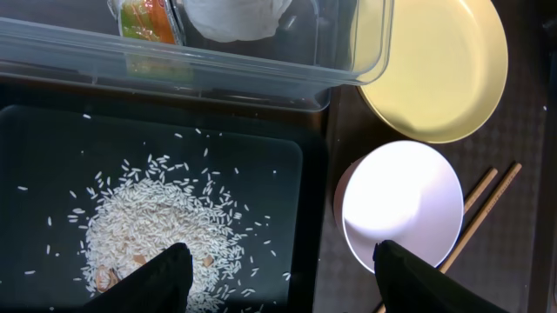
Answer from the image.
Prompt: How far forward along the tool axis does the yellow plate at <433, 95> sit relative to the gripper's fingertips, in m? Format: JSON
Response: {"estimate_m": 0.230}

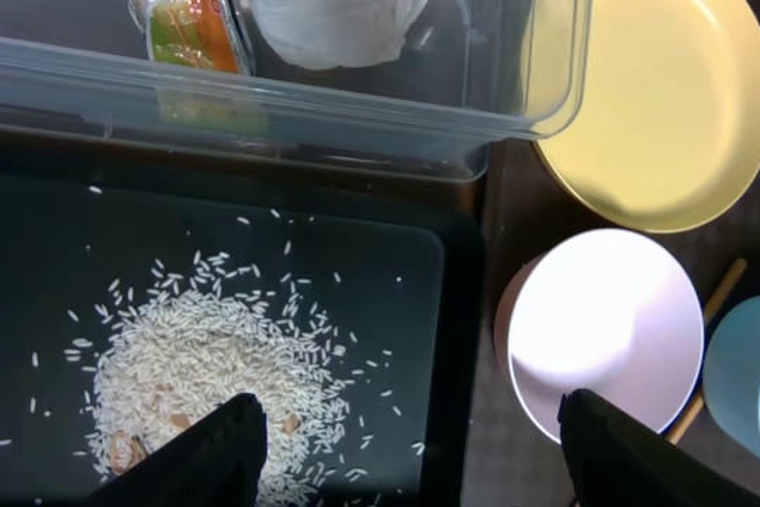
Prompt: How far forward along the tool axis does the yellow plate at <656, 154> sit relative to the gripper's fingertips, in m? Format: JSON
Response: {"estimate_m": 0.231}

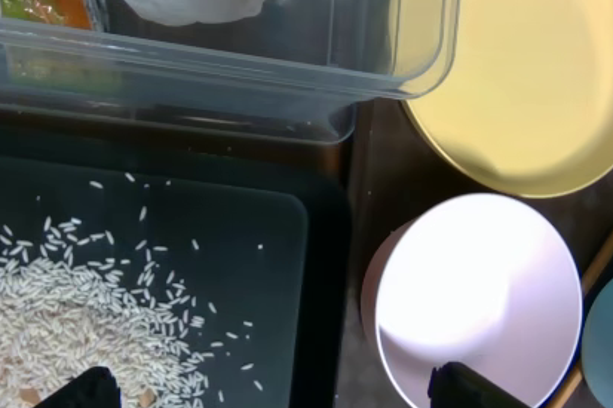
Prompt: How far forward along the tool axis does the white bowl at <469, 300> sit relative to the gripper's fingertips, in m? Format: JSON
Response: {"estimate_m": 0.166}

